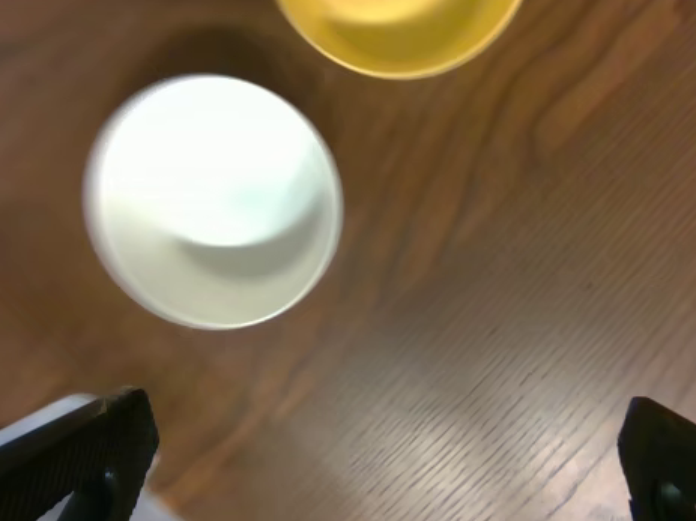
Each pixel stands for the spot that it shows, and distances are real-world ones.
Measure the straight-line distance from the point at (x=418, y=304) to the point at (x=205, y=243). No need to be exact. -> 13 cm
Checking: how far is the point at (x=118, y=75) from my camera right now? No need to be exact. -> 27 cm
Between the point at (x=600, y=239) and the point at (x=275, y=105), how far is it? No need to be exact. -> 19 cm
Could you check which is nearer to the camera, the point at (x=275, y=105) or the point at (x=205, y=243)? -> The point at (x=275, y=105)
what depth is the point at (x=84, y=343) at
No need to be exact. -> 30 cm
Next, the distance between the point at (x=84, y=343) and the point at (x=118, y=75). No need to be exact. -> 16 cm
i need the depth for the point at (x=308, y=216)
No need to be exact. -> 27 cm
Are the camera and the point at (x=418, y=304) separated by more than 62 cm? Reply YES or NO. -> NO
